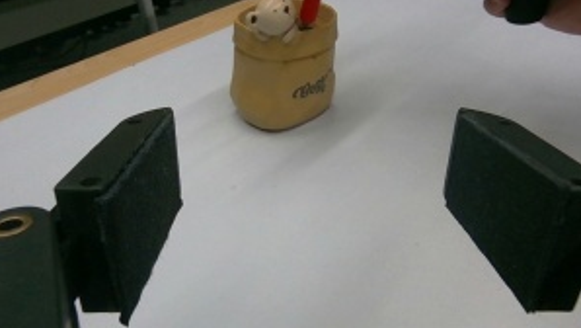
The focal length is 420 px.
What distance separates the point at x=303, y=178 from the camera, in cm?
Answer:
The depth is 28.9 centimetres.
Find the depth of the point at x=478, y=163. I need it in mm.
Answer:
It's about 99 millimetres away.
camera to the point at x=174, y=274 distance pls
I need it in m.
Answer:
Estimated at 0.232 metres.
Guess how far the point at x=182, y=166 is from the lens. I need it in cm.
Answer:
I'd estimate 30.3 centimetres.
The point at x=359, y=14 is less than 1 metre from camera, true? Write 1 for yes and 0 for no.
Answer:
1
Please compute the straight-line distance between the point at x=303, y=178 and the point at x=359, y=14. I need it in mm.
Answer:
That's roughly 306 millimetres.
